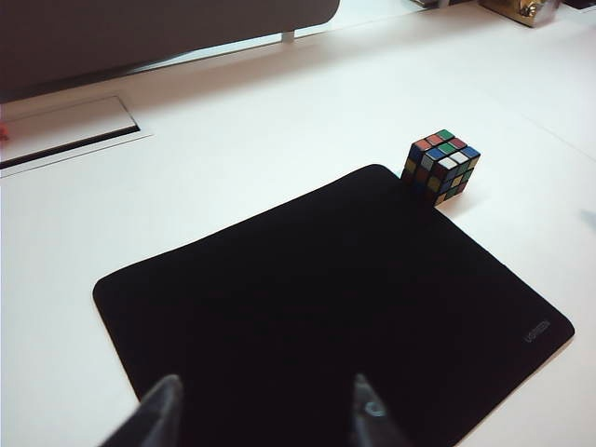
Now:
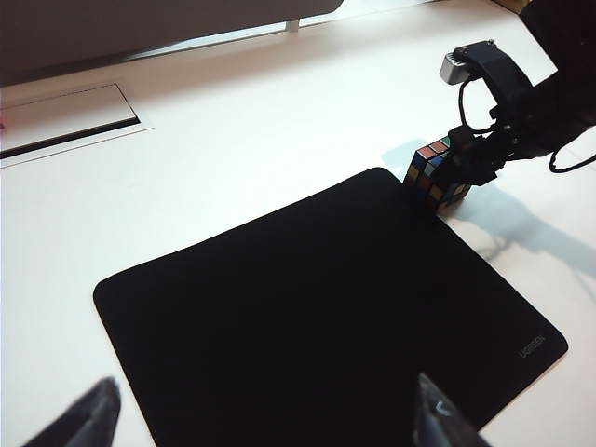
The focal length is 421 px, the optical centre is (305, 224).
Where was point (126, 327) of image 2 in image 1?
[125, 322]
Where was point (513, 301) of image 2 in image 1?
[516, 288]
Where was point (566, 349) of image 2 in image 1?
[572, 334]
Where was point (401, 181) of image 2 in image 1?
[399, 176]
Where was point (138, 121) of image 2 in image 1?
[138, 129]
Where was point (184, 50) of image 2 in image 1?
[184, 63]
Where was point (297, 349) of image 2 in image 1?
[297, 340]
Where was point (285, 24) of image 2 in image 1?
[280, 35]
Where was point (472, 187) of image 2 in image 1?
[470, 179]
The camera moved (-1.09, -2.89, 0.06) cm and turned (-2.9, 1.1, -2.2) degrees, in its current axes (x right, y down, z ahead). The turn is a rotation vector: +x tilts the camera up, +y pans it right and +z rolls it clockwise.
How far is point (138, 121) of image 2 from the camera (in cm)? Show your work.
In image 1: (138, 129)
Lens distortion: small
With the camera's turn undone = (138, 129) rotated by (2.9, -1.1, 2.2) degrees = (131, 99)
Parallax in y = 99 - 121 = -22 px
Pixels from centre = 99 - 224 = -125 px
Depth = (focal length × move down - pixels from centre × move ahead) / parallax = (421 × (-2.89) - (-125) × 0.06) / (-22) = (-1216.69 - (-7.5)) / (-22) = -1209.19 / (-22) = 55.0 cm
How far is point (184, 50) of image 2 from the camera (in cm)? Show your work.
In image 1: (184, 63)
Lens distortion: small
With the camera's turn undone = (184, 63) rotated by (2.9, -1.1, 2.2) degrees = (179, 32)
Parallax in y = 32 - 50 = -18 px
Pixels from centre = 32 - 224 = -192 px
Depth = (focal length × move down - pixels from centre × move ahead) / parallax = (421 × (-2.89) - (-192) × 0.06) / (-18) = (-1216.69 - (-11.52)) / (-18) = -1205.17 / (-18) = 67.0 cm
